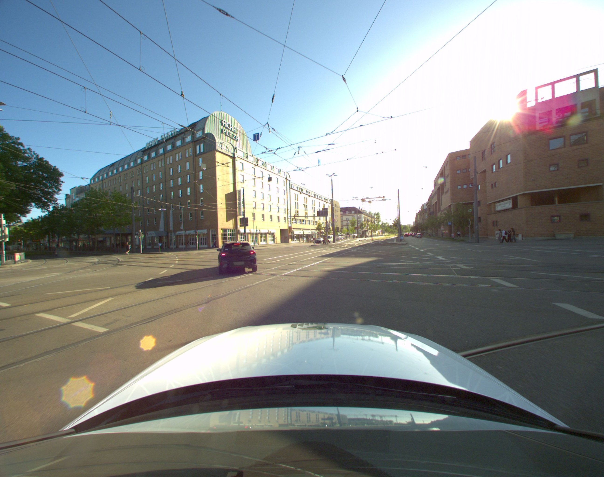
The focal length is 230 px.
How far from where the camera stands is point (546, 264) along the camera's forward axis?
906 cm

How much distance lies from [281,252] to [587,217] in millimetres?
38647

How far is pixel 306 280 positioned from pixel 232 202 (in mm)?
44647

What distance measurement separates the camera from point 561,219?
28.9m

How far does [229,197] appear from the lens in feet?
156

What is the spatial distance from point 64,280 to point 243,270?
6434mm

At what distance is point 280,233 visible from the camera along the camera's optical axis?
71.8 m

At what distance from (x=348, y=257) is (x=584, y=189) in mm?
37010

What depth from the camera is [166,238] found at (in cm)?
5402

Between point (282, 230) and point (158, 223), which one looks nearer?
point (158, 223)

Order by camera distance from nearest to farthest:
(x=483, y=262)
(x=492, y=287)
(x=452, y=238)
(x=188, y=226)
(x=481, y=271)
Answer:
(x=492, y=287) → (x=481, y=271) → (x=483, y=262) → (x=452, y=238) → (x=188, y=226)

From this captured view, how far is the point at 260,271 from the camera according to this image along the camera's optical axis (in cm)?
940

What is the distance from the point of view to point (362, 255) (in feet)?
48.8

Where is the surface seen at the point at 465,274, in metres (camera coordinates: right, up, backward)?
(5.37, -1.26, -7.62)

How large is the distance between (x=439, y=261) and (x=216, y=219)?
136 feet

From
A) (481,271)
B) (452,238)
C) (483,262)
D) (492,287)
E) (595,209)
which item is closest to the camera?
(492,287)

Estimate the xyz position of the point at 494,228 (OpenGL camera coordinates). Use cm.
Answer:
(3355, 157, -4036)

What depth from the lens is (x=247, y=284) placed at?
6.91 meters

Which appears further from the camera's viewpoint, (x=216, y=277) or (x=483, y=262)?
(x=483, y=262)

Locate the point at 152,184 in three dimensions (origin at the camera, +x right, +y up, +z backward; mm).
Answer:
(-38986, 13318, -57446)

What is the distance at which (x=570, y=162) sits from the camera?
2826 cm

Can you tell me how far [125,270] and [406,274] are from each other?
1215 centimetres
